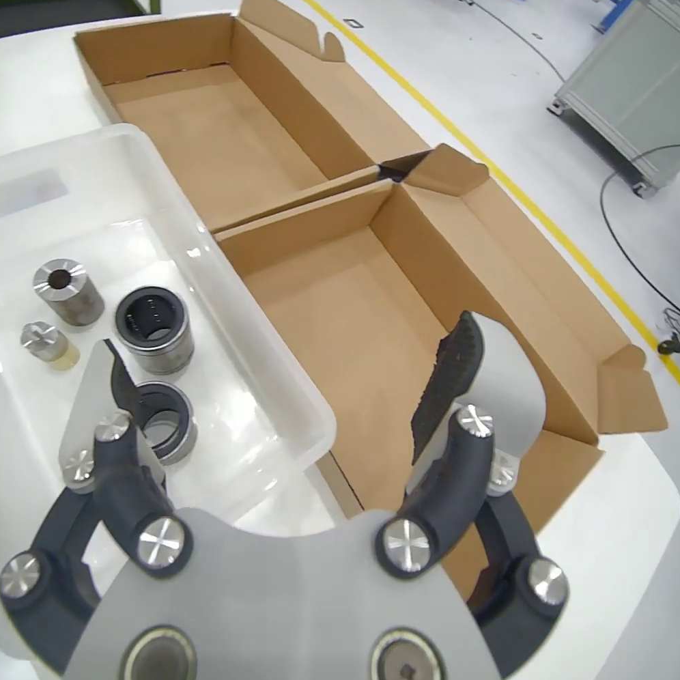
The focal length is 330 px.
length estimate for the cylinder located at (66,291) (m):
0.060
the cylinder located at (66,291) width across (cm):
4.0
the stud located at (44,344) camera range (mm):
238
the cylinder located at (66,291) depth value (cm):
25.2
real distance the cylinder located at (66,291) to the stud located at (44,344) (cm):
4.3
